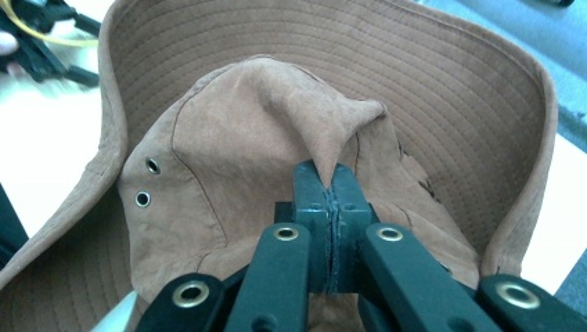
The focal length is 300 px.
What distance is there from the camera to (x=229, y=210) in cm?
15.9

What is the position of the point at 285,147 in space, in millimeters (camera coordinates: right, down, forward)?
(-3, -8, 135)

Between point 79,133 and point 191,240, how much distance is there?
0.344 metres

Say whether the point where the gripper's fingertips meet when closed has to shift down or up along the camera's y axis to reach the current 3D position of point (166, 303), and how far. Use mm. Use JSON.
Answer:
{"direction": "down", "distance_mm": 19}

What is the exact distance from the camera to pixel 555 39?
135.7 centimetres

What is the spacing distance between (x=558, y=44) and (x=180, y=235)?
1821 millimetres

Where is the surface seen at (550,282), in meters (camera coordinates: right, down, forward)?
(0.292, 0.133, 0.339)

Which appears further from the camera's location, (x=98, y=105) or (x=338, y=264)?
(x=98, y=105)

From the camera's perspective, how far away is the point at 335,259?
84mm

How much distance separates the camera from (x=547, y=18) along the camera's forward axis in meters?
1.413

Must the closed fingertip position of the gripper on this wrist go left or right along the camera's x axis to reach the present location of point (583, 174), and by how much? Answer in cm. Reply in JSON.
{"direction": "right", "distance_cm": 38.3}

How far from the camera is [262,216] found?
0.156 m

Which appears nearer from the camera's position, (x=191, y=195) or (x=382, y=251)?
(x=382, y=251)

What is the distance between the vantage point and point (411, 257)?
6.3 centimetres

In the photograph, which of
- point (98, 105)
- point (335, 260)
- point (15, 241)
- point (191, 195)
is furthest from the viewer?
point (98, 105)

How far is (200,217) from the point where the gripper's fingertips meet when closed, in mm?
77

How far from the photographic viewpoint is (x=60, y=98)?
16.56 inches

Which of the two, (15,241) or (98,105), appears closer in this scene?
(15,241)

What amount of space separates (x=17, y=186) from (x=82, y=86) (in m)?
0.158

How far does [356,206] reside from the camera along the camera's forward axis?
83mm

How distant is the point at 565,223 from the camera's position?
1.220 ft

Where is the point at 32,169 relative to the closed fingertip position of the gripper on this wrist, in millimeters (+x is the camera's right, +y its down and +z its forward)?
(-335, -2, 261)

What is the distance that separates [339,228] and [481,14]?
5.726 feet

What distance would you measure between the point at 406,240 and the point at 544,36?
181.6 cm

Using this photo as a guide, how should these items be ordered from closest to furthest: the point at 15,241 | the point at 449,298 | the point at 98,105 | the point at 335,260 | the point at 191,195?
the point at 449,298
the point at 335,260
the point at 191,195
the point at 15,241
the point at 98,105

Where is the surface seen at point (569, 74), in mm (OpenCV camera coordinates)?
(1180, -392, 1277)

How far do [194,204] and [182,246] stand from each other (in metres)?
0.023
